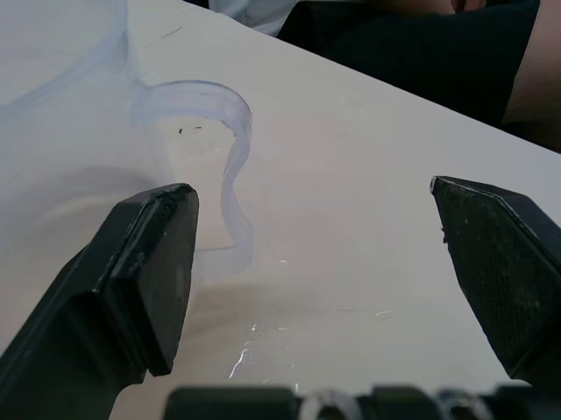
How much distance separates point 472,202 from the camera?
0.255ft

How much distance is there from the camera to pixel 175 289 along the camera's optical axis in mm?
74

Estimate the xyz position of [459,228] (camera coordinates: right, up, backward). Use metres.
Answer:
(0.044, -0.005, -0.084)

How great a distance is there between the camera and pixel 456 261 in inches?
3.40

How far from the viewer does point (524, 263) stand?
0.06 m

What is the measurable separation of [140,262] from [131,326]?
1.2 centimetres

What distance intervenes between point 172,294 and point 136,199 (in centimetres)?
2.2

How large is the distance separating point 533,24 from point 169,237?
0.49 m

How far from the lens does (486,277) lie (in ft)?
0.24

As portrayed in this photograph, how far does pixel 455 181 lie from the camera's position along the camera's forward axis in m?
0.09

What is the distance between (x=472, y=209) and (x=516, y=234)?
0.62 inches

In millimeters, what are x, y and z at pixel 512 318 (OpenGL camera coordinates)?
(44, -21, -65)

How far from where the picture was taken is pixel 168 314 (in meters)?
0.07

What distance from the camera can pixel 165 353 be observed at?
0.217 feet

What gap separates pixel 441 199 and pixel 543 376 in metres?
0.05

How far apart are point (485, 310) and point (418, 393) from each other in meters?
0.03

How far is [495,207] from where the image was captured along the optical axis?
0.07 m

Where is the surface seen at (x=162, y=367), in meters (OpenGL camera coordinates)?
(-0.023, -0.031, -0.066)
